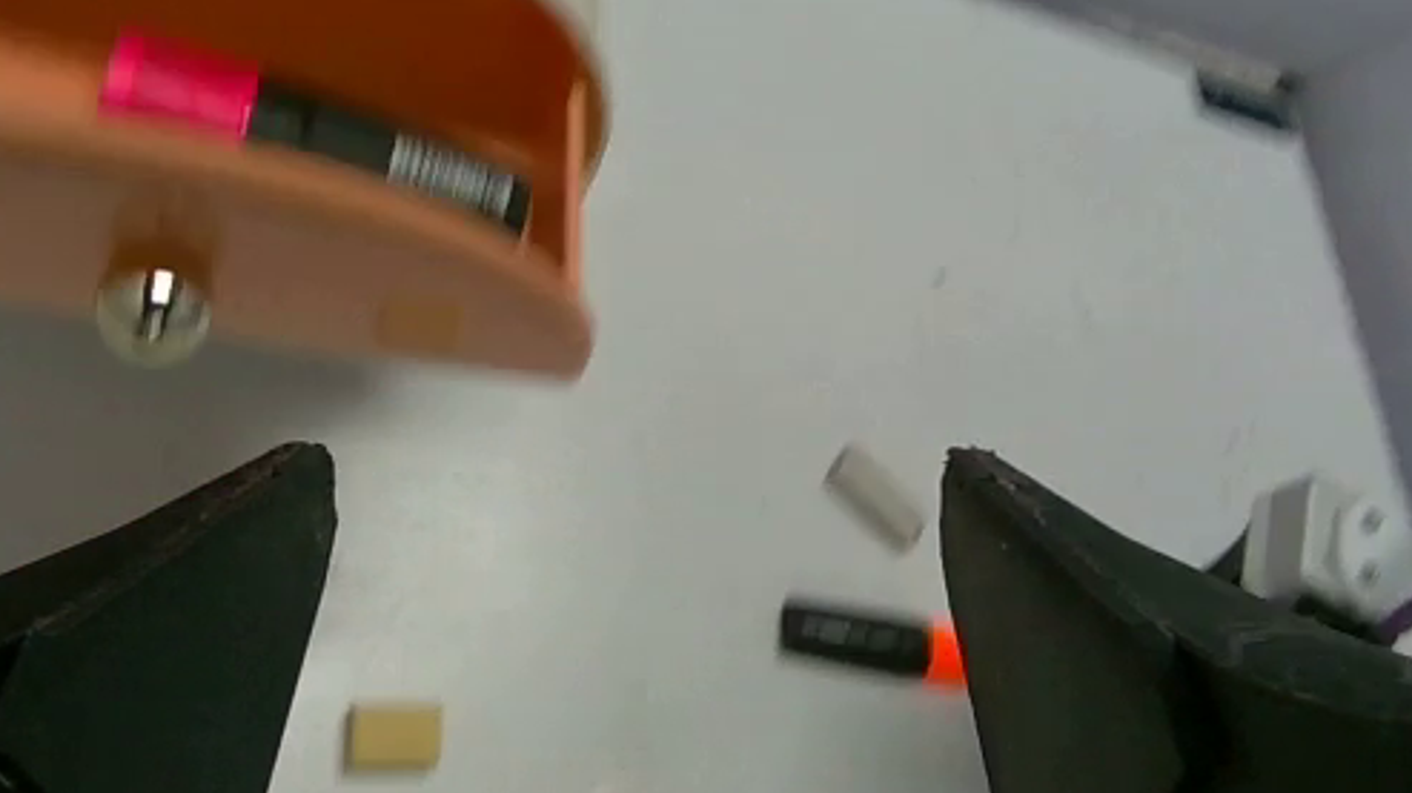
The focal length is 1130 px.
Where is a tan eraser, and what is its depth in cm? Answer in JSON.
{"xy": [390, 734], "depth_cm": 40.6}
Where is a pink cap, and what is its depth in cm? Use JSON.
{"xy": [173, 84], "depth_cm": 26.4}
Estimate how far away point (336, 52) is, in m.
0.285
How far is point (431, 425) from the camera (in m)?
0.467
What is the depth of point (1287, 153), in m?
0.853
